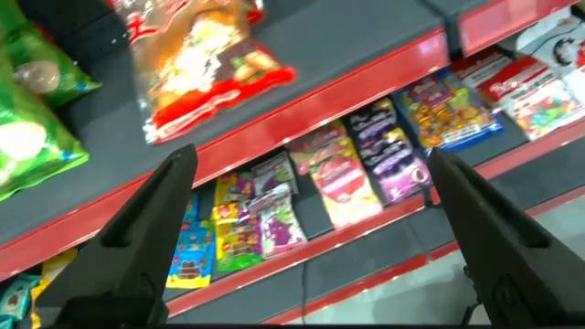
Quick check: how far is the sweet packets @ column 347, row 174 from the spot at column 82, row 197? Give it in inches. Around 19.5in, point to point.
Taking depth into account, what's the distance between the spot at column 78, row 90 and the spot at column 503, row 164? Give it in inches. approx 31.6in
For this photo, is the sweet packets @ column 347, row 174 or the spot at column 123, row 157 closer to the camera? The spot at column 123, row 157 sits closer.
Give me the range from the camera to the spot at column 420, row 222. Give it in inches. Maybe 39.0in.
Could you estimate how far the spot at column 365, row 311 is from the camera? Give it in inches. The depth is 40.0in.
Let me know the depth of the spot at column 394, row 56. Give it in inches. Roughly 11.9in.
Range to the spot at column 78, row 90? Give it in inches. The depth is 18.2in.
